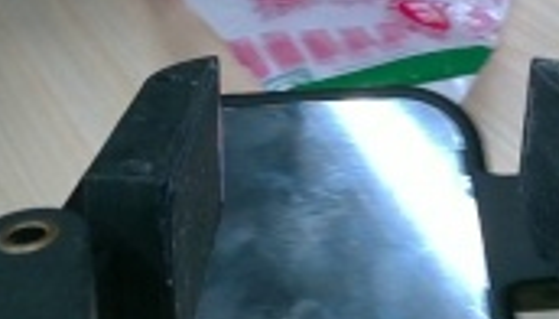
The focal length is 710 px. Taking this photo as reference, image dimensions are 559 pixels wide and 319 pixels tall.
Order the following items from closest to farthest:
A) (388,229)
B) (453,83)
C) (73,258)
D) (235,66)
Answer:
1. (73,258)
2. (388,229)
3. (453,83)
4. (235,66)

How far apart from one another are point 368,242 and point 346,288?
11 millimetres

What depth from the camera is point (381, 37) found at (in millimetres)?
240

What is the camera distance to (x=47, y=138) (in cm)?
27.4

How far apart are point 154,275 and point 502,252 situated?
0.270ft

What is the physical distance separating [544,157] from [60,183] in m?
0.201

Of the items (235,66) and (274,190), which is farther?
(235,66)

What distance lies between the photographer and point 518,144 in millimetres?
246

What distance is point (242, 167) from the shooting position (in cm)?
16.0

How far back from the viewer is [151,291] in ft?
0.247

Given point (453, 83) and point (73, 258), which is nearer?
point (73, 258)

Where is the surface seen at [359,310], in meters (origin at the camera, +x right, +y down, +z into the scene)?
(0.015, 0.028, 0.135)

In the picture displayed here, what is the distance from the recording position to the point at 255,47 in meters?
0.238

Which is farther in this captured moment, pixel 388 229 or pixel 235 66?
pixel 235 66

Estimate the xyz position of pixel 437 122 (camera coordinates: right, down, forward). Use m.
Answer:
(0.036, -0.009, 0.159)

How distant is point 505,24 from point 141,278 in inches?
9.48

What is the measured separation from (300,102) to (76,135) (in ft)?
0.436

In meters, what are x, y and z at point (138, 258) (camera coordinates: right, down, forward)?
(-0.014, 0.010, 0.074)

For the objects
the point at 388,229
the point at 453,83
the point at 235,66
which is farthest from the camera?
the point at 235,66

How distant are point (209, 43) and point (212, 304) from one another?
17.1 cm

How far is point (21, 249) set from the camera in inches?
2.70

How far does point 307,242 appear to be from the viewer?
146mm

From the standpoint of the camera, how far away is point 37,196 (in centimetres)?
25.8
